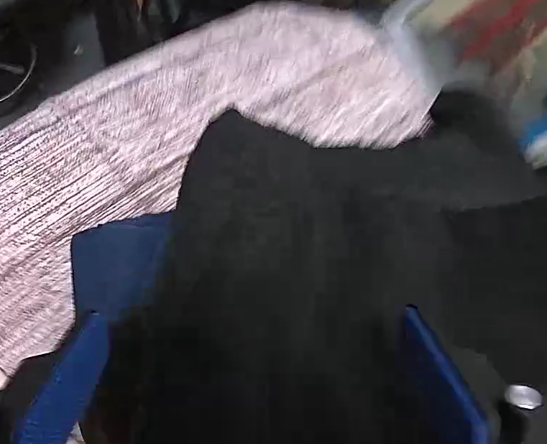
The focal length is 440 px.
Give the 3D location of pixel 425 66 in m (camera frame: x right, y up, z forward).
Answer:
(0.647, 0.646, 1.701)

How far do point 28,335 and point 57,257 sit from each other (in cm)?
6.2

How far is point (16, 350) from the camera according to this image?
26.8cm

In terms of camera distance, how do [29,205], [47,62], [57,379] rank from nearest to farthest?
1. [57,379]
2. [29,205]
3. [47,62]

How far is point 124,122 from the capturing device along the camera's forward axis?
13.22 inches

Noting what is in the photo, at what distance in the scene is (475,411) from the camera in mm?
74

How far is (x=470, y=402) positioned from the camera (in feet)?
0.251

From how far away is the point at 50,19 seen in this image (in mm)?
949

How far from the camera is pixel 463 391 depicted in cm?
8.0

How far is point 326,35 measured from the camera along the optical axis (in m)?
0.461

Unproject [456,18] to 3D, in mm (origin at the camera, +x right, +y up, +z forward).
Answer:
(878, 946, 1800)

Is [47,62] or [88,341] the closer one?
[88,341]

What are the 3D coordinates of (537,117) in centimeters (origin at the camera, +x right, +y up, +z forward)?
(141.9, 53.0, 200.7)

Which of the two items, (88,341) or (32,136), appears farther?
(32,136)

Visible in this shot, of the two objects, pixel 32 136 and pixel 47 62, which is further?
pixel 47 62

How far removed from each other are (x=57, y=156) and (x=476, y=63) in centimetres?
219.5

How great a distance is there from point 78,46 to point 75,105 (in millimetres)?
811

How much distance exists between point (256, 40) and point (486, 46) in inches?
73.98

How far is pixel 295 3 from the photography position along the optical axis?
0.557 m

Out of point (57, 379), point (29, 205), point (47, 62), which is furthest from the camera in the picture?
point (47, 62)

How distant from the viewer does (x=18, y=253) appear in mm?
285

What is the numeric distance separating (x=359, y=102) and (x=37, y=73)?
0.838m

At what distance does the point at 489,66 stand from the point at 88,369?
246.6cm
